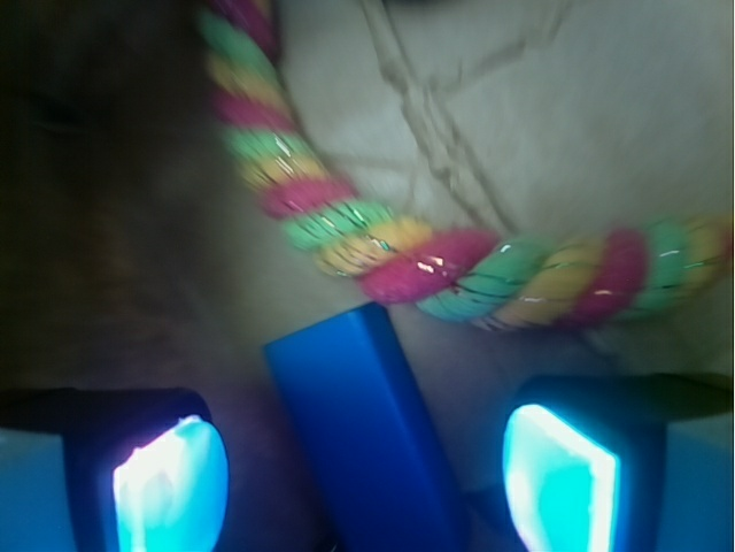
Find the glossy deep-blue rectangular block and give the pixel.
(369, 442)

